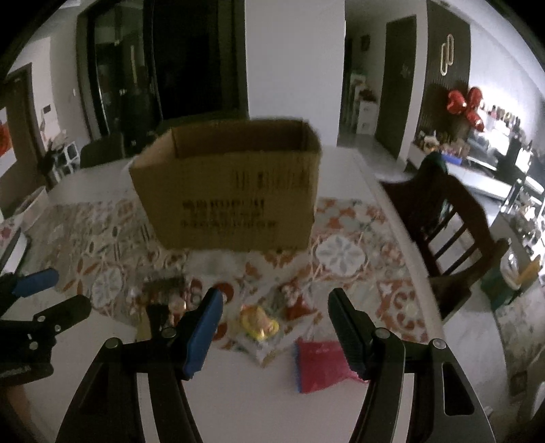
Query: Estimate depth: the yellow packet @ x=259, y=322.
Result: 211 mm
Query: What's the camera's distance to the pink bag @ x=323, y=366?
Result: 169 mm
Query: For this image, determine the depth of the spot at x=262, y=350.
Result: 194 mm
Query: What is the distance between the camera and the spot at x=282, y=58?
Result: 932 mm
